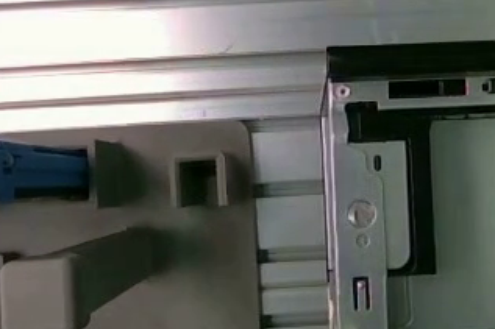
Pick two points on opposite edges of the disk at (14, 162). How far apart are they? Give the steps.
Real span ≈ 2.4 cm
Opposite edges: (14, 142), (14, 200)
Apparent span = 200 − 142 = 58 px
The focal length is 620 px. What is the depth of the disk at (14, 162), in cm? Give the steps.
Depth = focal length × real span ÷ apparent span = 620 × 2.4 ÷ 58 = 25.7 cm
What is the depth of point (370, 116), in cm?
20.9
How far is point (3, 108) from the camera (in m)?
0.37
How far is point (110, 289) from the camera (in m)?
0.29
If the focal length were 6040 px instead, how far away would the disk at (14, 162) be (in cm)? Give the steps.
Depth = focal length × real span ÷ apparent span = 6040 × 2.4 ÷ 58 = 249.9 cm
